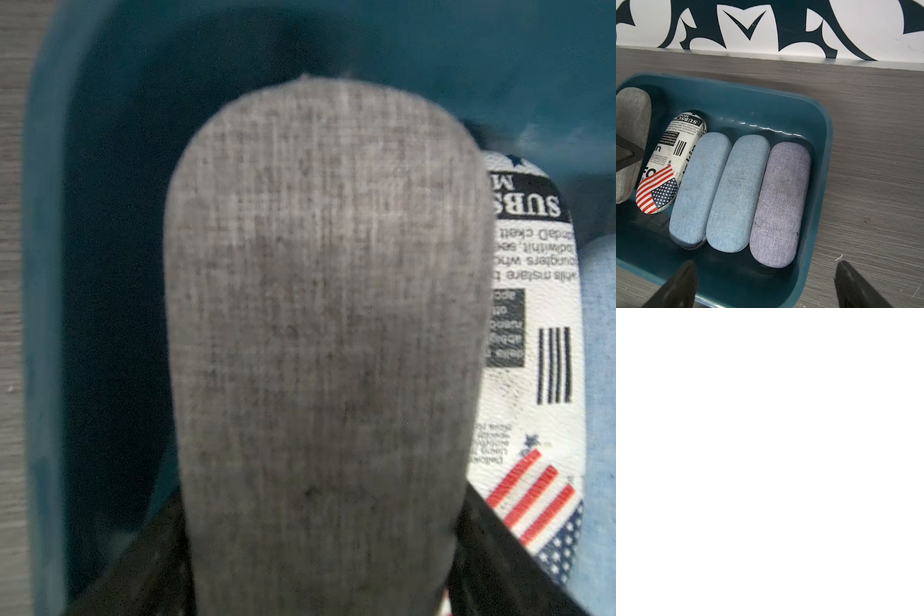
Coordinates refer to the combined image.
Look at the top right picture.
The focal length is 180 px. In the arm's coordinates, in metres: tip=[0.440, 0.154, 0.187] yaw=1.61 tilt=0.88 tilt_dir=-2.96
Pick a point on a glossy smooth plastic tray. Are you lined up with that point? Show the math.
Glossy smooth plastic tray: at (771, 101)
Going straight down, the gripper lands at: (787, 259)
Gap right in the picture ≈ -0.015 m
Gap up in the picture ≈ 0.192 m
Picture right, in the arm's axes = (cos(yaw), sin(yaw)) = (cos(1.61), sin(1.61)) = (-0.039, 0.999)
Picture up, in the arm's axes = (-sin(yaw), cos(yaw)) = (-0.999, -0.039)
Move = gap right * picture right + gap up * picture up = -0.015 * (-0.039, 0.999) + 0.192 * (-0.999, -0.039) = (-0.191, -0.022) m
New position = tip + move = (0.440, 0.154) + (-0.191, -0.022) = (0.249, 0.132) m
Length of the move = sqrt((-0.191)^2 + (-0.022)^2) = 0.192 m
Lined up (within 0.02 m)? 0.192 >= 0.02, so no
